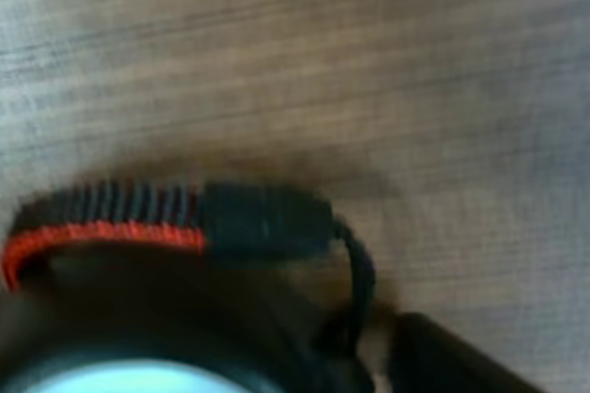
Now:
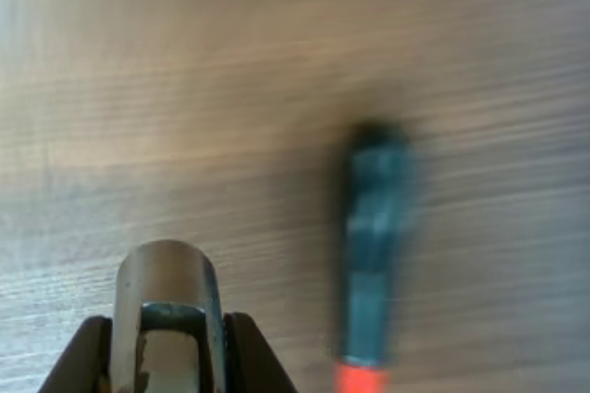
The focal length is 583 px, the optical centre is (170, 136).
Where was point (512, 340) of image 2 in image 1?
out of view
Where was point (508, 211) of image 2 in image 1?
out of view
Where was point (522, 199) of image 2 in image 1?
out of view
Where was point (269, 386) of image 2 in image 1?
on the gripper
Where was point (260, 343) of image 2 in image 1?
on the gripper
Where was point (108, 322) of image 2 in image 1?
on the gripper
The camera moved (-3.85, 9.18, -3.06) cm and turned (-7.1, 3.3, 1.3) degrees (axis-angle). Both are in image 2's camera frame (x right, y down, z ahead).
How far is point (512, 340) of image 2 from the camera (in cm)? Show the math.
Match in image 1: out of view, so can't triangulate
Depth ≈ 18.4 cm
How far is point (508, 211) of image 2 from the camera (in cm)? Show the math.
Match in image 1: out of view, so can't triangulate
Depth ≈ 16.9 cm
